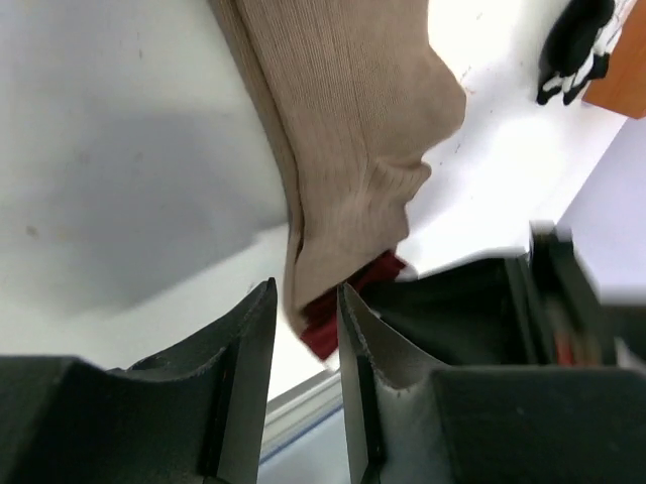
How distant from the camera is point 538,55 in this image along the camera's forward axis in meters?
0.25

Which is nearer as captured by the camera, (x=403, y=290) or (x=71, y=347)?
(x=71, y=347)

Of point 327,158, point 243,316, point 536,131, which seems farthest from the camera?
point 536,131

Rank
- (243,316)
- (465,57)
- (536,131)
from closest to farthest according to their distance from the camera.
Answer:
(243,316) → (465,57) → (536,131)

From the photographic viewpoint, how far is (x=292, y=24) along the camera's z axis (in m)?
0.12

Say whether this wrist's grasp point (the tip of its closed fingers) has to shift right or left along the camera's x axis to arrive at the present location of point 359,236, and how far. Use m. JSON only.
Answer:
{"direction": "right", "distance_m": 0.026}

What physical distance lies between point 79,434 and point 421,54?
6.67 inches

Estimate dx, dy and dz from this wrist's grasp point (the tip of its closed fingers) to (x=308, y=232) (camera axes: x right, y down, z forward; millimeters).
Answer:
(0, -23, 26)

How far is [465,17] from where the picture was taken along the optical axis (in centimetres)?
17.6

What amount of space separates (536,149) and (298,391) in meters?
0.29

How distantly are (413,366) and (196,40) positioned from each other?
0.324ft

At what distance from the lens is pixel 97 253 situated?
0.12 m

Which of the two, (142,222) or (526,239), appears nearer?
(142,222)

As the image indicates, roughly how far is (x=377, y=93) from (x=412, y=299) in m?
0.10

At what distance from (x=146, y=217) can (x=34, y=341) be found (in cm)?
5.3

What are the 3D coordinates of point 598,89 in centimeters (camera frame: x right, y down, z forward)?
(24.5, -13.8, 34.6)

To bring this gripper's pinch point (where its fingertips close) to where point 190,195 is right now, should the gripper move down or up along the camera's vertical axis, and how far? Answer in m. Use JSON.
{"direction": "up", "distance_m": 0.034}

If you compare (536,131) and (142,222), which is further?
(536,131)

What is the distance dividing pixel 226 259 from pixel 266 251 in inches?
0.82

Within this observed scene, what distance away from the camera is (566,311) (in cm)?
13.9

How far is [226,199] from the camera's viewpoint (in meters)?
0.14

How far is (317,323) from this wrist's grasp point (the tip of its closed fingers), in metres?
0.06

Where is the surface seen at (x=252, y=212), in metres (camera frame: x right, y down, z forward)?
(-0.027, -0.013, 0.158)

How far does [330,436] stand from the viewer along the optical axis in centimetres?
41.0

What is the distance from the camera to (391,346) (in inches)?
3.41

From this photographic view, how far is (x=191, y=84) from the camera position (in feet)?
0.37

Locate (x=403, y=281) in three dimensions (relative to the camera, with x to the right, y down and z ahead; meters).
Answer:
(0.044, 0.020, 0.214)
